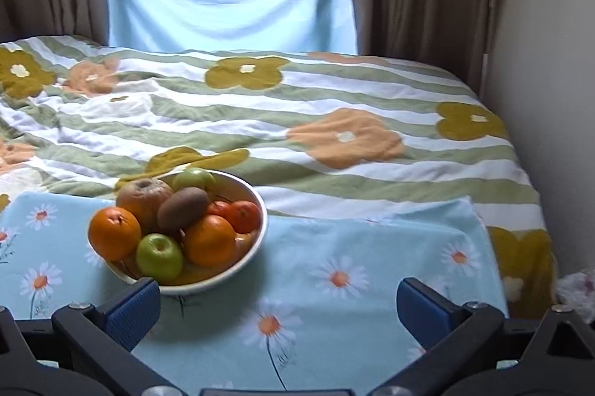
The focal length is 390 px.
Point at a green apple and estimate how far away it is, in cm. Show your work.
Pixel: (157, 254)
Edge pixels: (137, 246), (182, 268)
Span in the image = √((182 − 137)² + (268 − 246)²) = 50 px
Actual span ≈ 5.3 cm
Depth = focal length × actual span / span in the image = 390 × 5.3 / 50 = 41.3 cm
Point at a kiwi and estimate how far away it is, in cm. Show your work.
Pixel: (186, 206)
Edge pixels: (158, 225), (206, 192)
Span in the image = √((206 − 158)² + (225 − 192)²) = 58 px
Actual span ≈ 6.6 cm
Depth = focal length × actual span / span in the image = 390 × 6.6 / 58 = 44.4 cm
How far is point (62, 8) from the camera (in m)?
1.461
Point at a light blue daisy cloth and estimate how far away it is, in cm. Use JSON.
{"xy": [306, 316], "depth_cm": 39.5}
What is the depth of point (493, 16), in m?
1.205
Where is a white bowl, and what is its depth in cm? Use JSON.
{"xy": [231, 187], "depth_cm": 51.5}
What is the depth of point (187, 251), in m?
0.424
